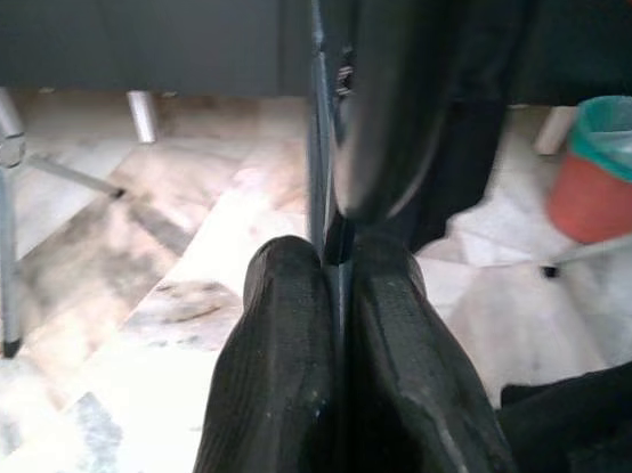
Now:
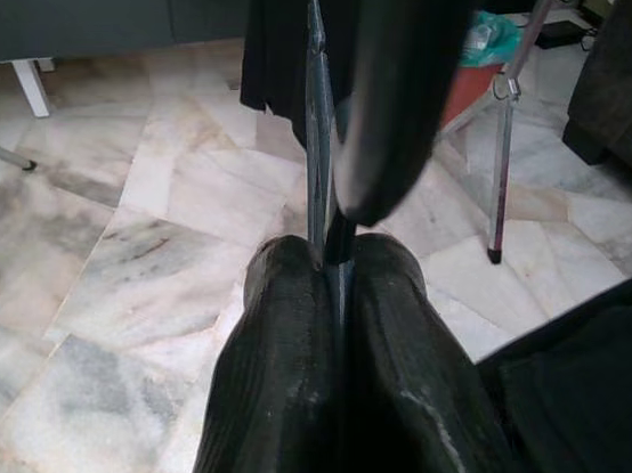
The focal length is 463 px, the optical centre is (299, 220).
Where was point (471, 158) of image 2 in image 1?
[612, 292]
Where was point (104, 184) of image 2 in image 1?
[178, 227]
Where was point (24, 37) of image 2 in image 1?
[136, 70]
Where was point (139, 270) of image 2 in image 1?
[178, 337]
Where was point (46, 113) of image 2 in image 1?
[150, 139]
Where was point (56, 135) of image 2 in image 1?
[152, 164]
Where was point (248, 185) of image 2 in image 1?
hidden
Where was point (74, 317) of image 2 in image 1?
[99, 373]
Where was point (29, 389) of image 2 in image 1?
[31, 442]
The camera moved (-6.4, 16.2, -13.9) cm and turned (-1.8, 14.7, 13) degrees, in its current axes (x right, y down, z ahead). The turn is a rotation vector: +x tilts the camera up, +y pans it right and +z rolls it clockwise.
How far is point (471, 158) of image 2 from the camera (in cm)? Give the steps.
In image 1: (612, 292)
Lens distortion: small
With the camera's turn undone = (612, 292) rotated by (1.8, -14.7, -13) degrees = (467, 219)
Shift in y = 219 - 158 = 61 px
Pixels from centre = 219 - 220 = -1 px
Depth = (focal length · move down - pixels from centre · move ahead) / shift = (463 · 16.2 - (-1) · (-13.9)) / 61 = (7500.6 - 13.9) / 61 = 7486.7 / 61 = 122.7 cm
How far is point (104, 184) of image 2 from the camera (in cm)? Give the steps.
In image 1: (178, 227)
Lens distortion: small
With the camera's turn undone = (178, 227) rotated by (1.8, -14.7, -13) degrees = (44, 257)
Shift in y = 257 - 184 = 73 px
Pixels from centre = 257 - 220 = 37 px
Depth = (focal length · move down - pixels from centre · move ahead) / shift = (463 · 16.2 - 37 · (-13.9)) / 73 = (7500.6 - (-514.3)) / 73 = 8014.9 / 73 = 109.8 cm
